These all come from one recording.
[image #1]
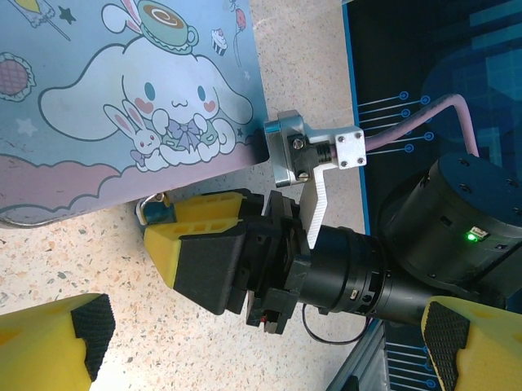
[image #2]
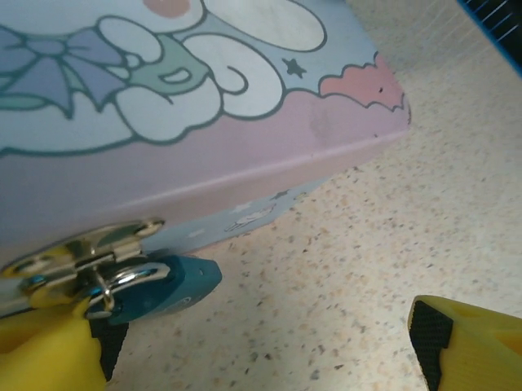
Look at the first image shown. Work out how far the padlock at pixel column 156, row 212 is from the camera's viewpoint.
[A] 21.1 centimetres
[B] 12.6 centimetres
[A]

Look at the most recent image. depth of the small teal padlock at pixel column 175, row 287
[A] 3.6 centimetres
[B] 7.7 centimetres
[B]

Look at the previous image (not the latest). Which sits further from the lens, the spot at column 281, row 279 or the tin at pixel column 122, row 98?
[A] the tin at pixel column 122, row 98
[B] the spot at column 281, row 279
[B]

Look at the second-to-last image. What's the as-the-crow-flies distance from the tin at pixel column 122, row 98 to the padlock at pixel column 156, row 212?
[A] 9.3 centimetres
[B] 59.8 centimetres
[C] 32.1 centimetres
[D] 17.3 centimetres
[A]

